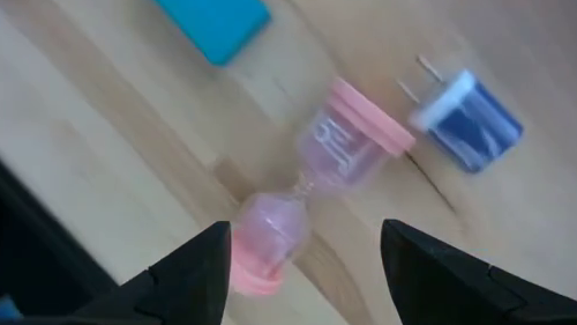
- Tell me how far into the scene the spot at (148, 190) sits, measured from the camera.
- 215 mm.
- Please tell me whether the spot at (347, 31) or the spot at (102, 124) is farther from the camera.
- The spot at (102, 124).
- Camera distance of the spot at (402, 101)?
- 181 mm.
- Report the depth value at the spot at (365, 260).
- 202 mm.
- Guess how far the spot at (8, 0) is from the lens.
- 202 mm.
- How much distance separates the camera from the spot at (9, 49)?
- 208 mm.
